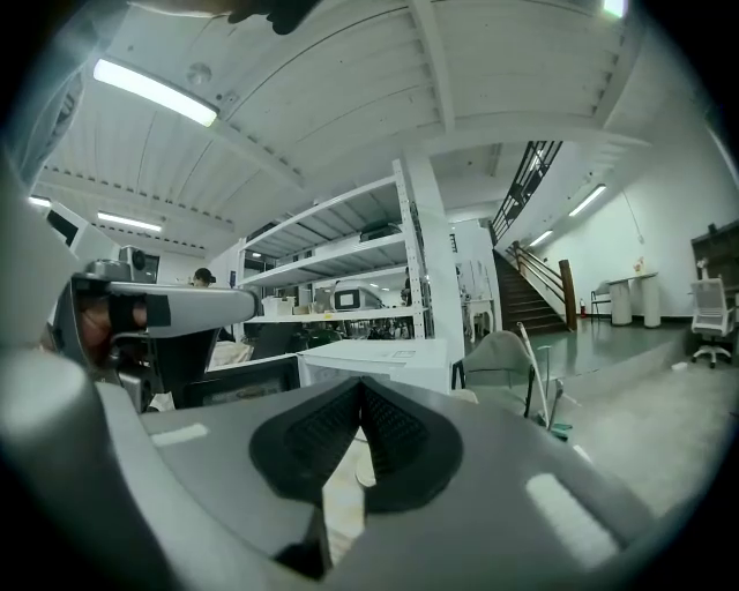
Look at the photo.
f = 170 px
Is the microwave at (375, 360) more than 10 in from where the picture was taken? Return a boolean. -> true
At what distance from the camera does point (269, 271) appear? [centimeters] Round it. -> 145 cm or so.
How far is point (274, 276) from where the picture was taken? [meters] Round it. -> I'd estimate 1.51 m.
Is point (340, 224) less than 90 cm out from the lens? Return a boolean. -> false
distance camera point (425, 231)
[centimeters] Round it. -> Around 130 cm.
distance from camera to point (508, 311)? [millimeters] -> About 3065 mm from the camera.
